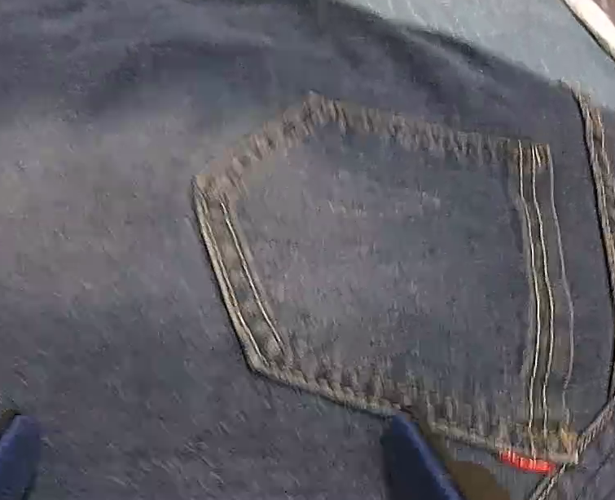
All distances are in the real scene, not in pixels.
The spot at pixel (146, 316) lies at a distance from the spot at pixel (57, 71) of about 11 cm.
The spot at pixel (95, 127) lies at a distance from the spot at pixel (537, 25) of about 45 cm.
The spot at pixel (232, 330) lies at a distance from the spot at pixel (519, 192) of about 13 cm.
